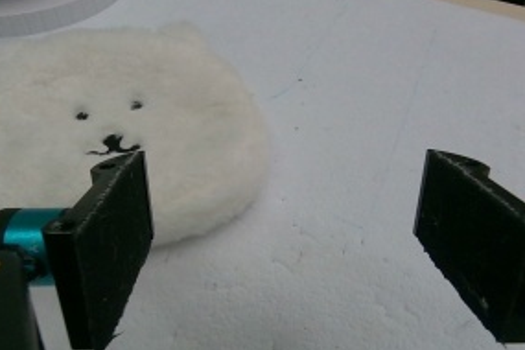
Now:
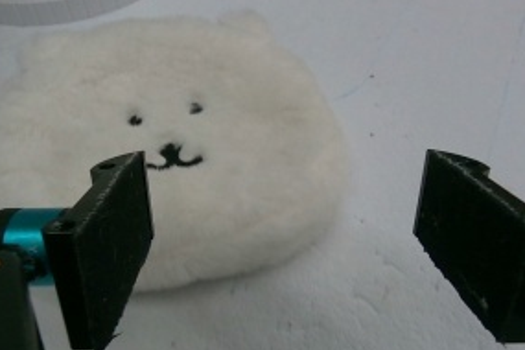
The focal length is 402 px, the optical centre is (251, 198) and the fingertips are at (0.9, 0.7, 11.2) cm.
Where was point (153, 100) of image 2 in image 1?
[98, 98]
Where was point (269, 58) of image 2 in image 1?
[201, 61]
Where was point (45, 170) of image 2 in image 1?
out of view
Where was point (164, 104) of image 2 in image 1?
[108, 101]
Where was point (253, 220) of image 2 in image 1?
[179, 192]
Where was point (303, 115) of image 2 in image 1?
[228, 108]
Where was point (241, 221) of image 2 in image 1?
[169, 193]
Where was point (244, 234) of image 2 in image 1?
[171, 205]
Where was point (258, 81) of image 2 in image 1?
[189, 80]
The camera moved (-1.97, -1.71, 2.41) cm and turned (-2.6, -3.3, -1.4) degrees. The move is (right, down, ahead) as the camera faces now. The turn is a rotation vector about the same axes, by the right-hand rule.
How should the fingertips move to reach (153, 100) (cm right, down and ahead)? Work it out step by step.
In image 1: (98, 98)
Lens distortion: small
Corrected for the turn = (98, 98) rotated by (2.6, 3.3, 1.4) degrees = (125, 77)
Disparity in x = 125 - 153 = -28 px
Pixels from centre = 125 - 251 = -126 px
Depth = (focal length · move right - pixels from centre · move ahead) / disparity = (402 · (-1.97) - (-126) · 2.41) / (-28) = (-791.94 - (-303.66)) / (-28) = -488.28 / (-28) = 17.4 cm
Right of the camera = (x - centre x) · depth / focal length = (153 - 251) · 17.4 / 402 = -4.2 cm
Down from the camera = (y - centre y) · depth / focal length = (100 - 198) · 17.4 / 402 = -4.2 cm
From the fingertips = (right, down, depth) - fingertips = (-4.2, -4.2, 17.4) - (0.9, 0.7, 11.2) = (-5.1, -4.9, 6.2) cm
Would closing now pinch that exact spot? no
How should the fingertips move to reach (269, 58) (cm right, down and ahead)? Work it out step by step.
In image 1: (201, 61)
Lens distortion: small
Corrected for the turn = (201, 61) rotated by (2.6, 3.3, 1.4) degrees = (227, 40)
Disparity in x = 227 - 269 = -42 px
Pixels from centre = 227 - 251 = -24 px
Depth = (focal length · move right - pixels from centre · move ahead) / disparity = (402 · (-1.97) - (-24) · 2.41) / (-42) = (-791.94 - (-57.84)) / (-42) = -734.1 / (-42) = 17.5 cm
Right of the camera = (x - centre x) · depth / focal length = (269 - 251) · 17.5 / 402 = 0.8 cm
Down from the camera = (y - centre y) · depth / focal length = (58 - 198) · 17.5 / 402 = -6.1 cm
From the fingertips = (right, down, depth) - fingertips = (0.8, -6.1, 17.5) - (0.9, 0.7, 11.2) = (-0.1, -6.8, 6.3) cm
Would closing now pinch that exact spot? no
